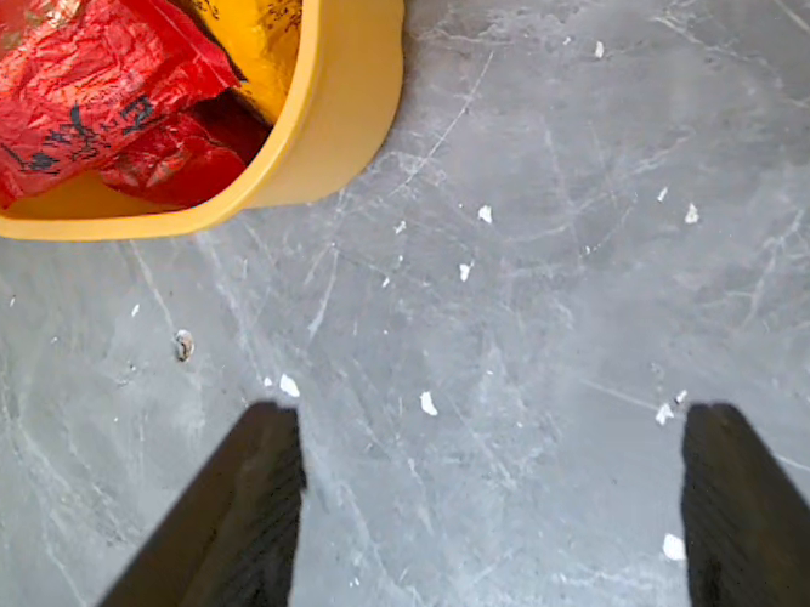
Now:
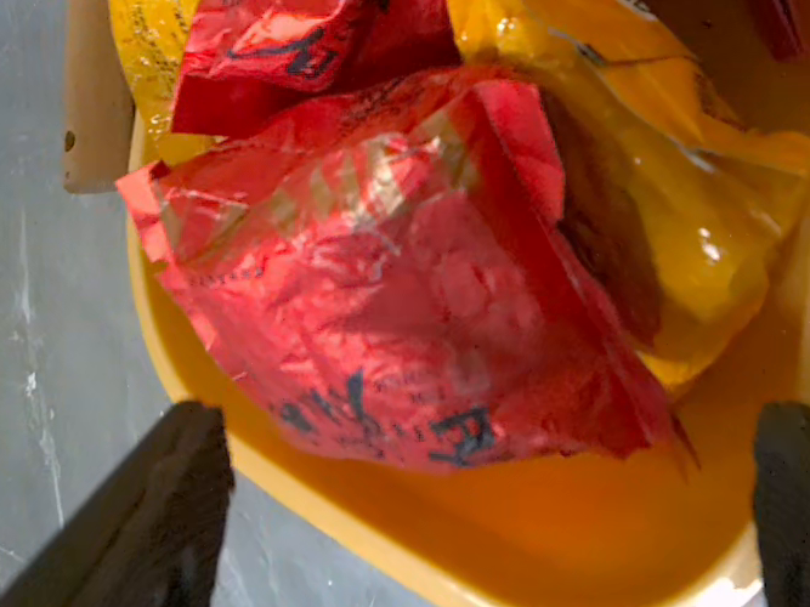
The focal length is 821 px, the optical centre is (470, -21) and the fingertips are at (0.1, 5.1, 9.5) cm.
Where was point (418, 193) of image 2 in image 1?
out of view
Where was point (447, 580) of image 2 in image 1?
[129, 220]
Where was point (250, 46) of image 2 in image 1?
out of view
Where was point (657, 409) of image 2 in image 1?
[226, 67]
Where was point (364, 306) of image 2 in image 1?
[71, 67]
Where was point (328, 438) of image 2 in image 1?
[64, 160]
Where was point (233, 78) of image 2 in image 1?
out of view
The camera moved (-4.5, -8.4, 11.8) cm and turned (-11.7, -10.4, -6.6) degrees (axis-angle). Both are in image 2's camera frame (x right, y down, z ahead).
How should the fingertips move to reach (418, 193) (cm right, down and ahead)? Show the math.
In image 1: out of view, so can't triangulate
Estimated depth ≈ 10.6 cm
Right of the camera ≈ -0.7 cm
Down from the camera ≈ 2.6 cm
From the fingertips = (right, down, depth) - fingertips = (-0.7, 2.6, 10.6) - (0.1, 5.1, 9.5) = (-0.8, -2.5, 1.1) cm
Is that point where the fingertips would close? no
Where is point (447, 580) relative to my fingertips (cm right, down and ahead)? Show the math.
In image 1: (129, 220)
Lens distortion: small
Without the rotation = (129, 220) rotated by (11.7, 10.4, 6.6) degrees = (288, 9)
Disparity in y = 9 - 580 = -571 px
Pixels from centre = 9 - (-21) = 30 px
Depth = (focal length × move down - pixels from centre × move ahead) / disparity = (821 × (-8.4) - 30 × 11.8) / (-571) = (-6896.4 - 354) / (-571) = -7250.4 / (-571) = 12.7 cm
Right of the camera ≈ -0.4 cm
Down from the camera ≈ 8.7 cm
From the fingertips = (right, down, depth) - fingertips = (-0.4, 8.7, 12.7) - (0.1, 5.1, 9.5) = (-0.5, 3.6, 3.2) cm
Is that point where the fingertips would close? no
